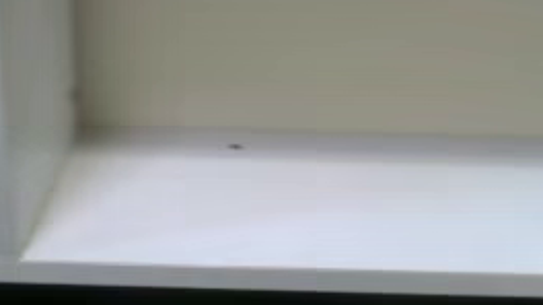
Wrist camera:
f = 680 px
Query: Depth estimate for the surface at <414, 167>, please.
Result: Somewhere near 17.5 in.
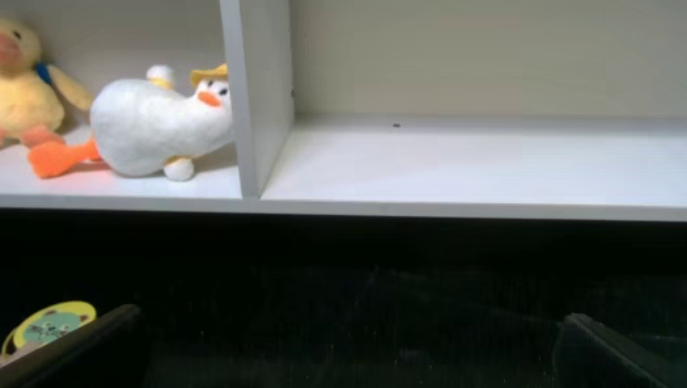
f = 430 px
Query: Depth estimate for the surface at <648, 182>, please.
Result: Somewhere near 13.1 in.
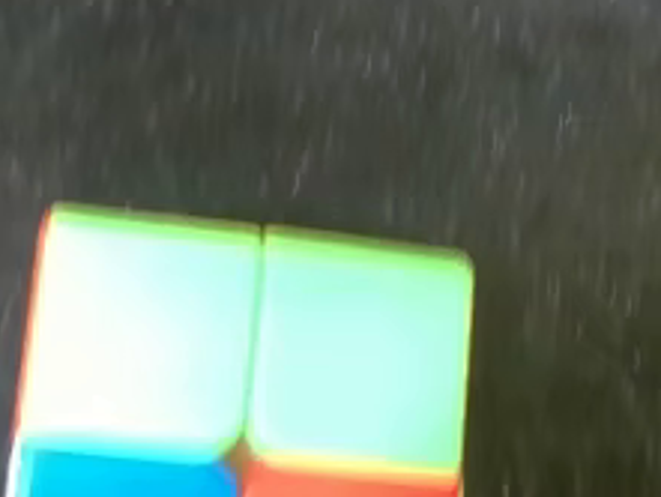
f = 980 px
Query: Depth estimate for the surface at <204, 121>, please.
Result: Somewhere near 6.7 in.
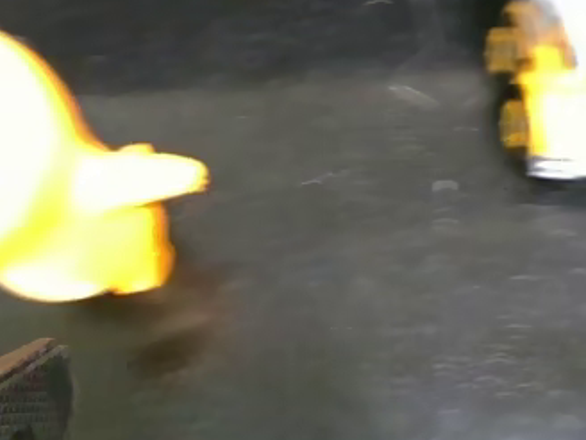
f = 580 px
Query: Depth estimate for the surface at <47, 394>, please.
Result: Somewhere near 3.6 in.
